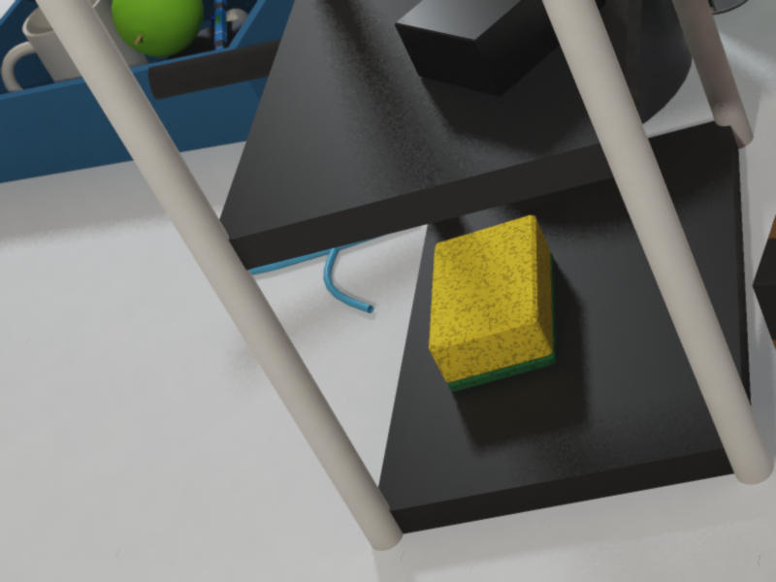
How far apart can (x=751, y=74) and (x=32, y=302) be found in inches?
20.38

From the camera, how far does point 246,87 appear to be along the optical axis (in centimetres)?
117.0

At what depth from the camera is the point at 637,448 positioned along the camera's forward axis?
30.51 inches

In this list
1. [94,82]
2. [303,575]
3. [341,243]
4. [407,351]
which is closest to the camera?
[94,82]

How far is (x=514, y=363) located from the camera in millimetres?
845

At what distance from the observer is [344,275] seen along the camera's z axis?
101.9cm

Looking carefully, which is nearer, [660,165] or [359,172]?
[359,172]

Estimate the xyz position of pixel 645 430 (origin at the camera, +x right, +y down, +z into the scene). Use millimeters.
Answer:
(124, 67, 782)

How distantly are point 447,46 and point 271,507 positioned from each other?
29.3 centimetres

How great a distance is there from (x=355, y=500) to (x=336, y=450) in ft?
0.109

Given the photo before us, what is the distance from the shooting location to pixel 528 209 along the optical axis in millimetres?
961

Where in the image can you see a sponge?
[493,305]

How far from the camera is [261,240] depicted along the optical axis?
70.9cm

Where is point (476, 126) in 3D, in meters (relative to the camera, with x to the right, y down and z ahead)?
(0.038, -0.071, 0.699)

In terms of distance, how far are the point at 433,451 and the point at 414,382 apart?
2.32 inches

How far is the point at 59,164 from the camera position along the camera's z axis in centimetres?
128.5

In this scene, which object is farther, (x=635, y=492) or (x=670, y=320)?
(x=670, y=320)

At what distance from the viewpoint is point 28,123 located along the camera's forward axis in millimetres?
1263
